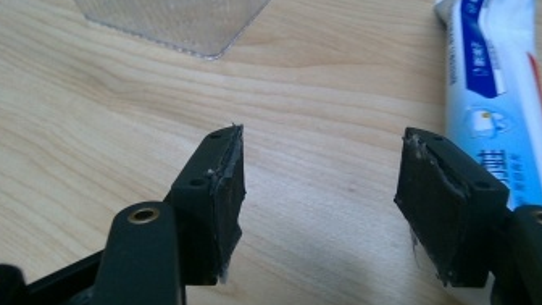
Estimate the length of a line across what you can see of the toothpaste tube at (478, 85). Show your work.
Real span ≈ 3.9 cm
Edges: (446, 88), (538, 80)
Span in the image = √((538 - 446)² + (88 - 80)²) = 92 px
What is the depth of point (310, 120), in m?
0.170
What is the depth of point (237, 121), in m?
0.170
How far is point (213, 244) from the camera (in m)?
0.075
